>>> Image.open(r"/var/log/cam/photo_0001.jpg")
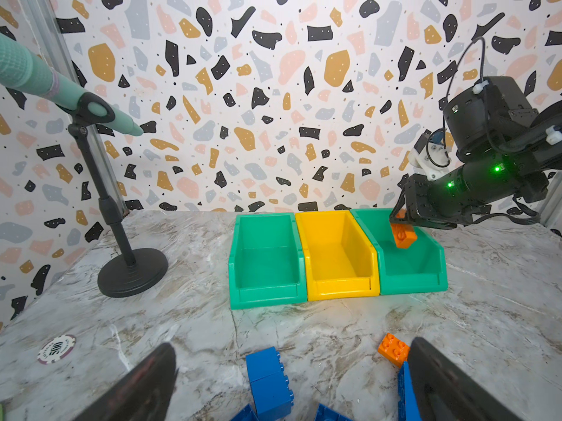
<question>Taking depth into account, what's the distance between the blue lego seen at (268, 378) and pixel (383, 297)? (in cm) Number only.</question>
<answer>23.7</answer>
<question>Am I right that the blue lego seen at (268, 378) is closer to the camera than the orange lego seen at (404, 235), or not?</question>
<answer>Yes</answer>
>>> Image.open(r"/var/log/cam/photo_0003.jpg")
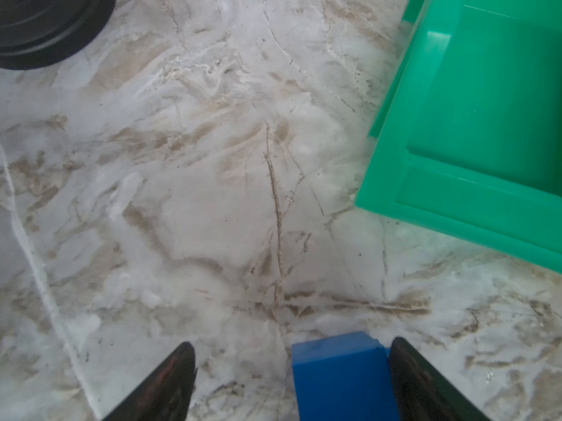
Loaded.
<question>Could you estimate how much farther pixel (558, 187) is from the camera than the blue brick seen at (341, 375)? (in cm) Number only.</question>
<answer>4.3</answer>
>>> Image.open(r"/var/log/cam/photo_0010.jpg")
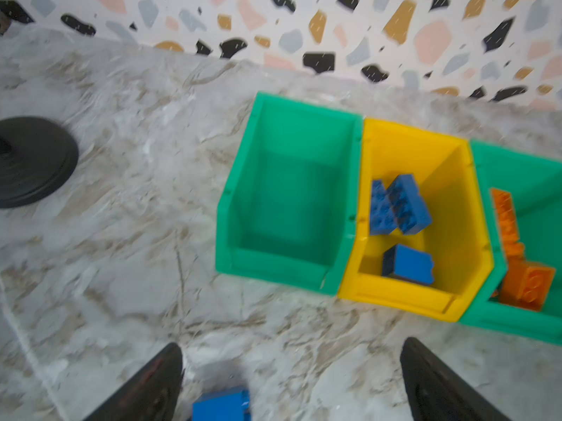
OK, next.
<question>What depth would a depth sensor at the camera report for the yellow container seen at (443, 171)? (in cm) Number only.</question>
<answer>27.3</answer>
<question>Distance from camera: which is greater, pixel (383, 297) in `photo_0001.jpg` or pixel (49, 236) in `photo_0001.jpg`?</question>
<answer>pixel (49, 236) in `photo_0001.jpg`</answer>
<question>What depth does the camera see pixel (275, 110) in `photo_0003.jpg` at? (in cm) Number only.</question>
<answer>15.8</answer>
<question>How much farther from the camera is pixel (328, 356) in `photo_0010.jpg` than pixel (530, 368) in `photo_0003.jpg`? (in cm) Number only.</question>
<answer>11.9</answer>
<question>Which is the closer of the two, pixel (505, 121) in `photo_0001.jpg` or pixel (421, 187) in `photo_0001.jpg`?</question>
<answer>pixel (505, 121) in `photo_0001.jpg`</answer>
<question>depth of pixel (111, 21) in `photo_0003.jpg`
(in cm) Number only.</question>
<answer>18.3</answer>
